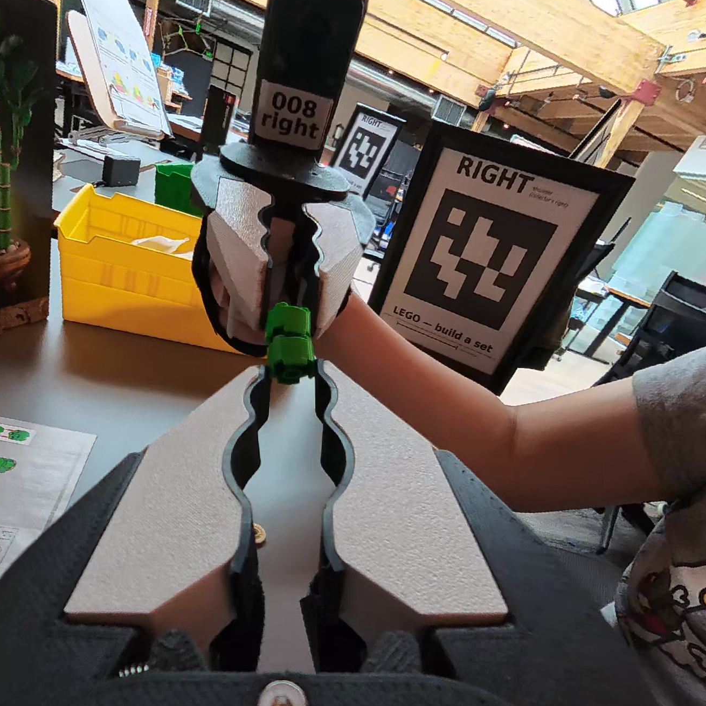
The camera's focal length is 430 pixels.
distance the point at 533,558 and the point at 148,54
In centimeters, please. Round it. That's roughly 168 centimeters.
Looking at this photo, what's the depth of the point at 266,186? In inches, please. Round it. Its depth is about 9 inches.
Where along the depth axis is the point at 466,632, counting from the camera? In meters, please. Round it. I'd say 0.06 meters.
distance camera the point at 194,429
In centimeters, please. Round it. Close to 10 centimeters.
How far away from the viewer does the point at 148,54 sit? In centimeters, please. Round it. Looks like 133 centimeters.
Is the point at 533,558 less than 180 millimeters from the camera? yes
